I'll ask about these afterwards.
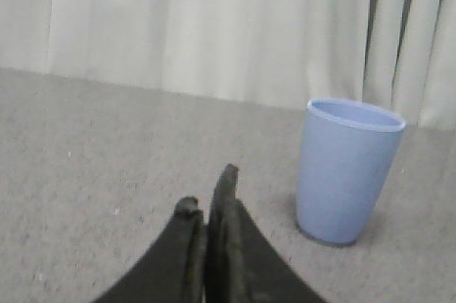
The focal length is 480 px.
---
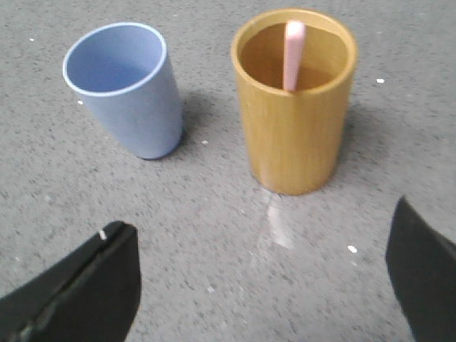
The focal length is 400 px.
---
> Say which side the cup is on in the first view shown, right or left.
right
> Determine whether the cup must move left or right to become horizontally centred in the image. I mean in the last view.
right
